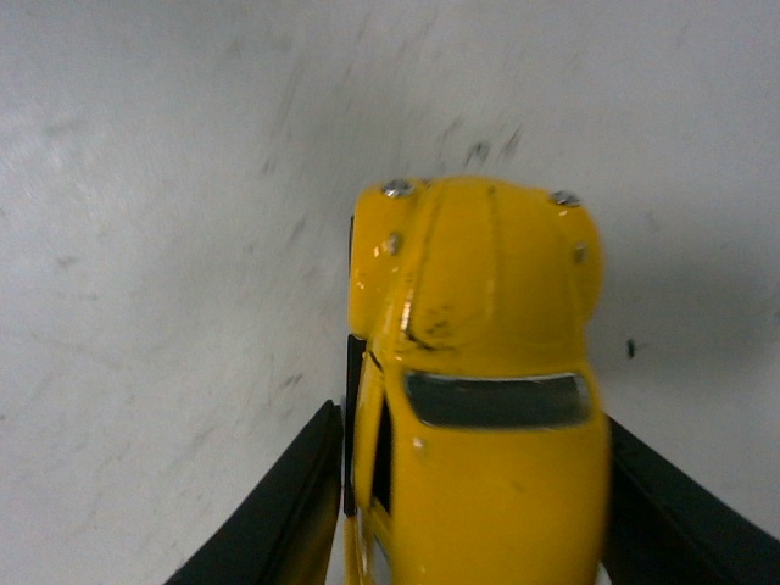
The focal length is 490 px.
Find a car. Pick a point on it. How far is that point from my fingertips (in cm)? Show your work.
Where the fingertips would meet: at (428, 407), depth ≈ 10.0 cm
Car: at (478, 425), depth ≈ 7.0 cm
Ahead = object depth − fingertip depth = 7.0 − 10.0 = -3.0 cm
Right of the fingertips ≈ 0.5 cm
Down from the fingertips ≈ -0.4 cm
Straight-line distance = √(ahead² + right² + down²) = √((-3.0)² + 0.5² + (-0.4)²) = 3.1 cm
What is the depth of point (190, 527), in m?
0.102
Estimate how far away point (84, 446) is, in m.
0.098
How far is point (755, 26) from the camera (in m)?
0.106
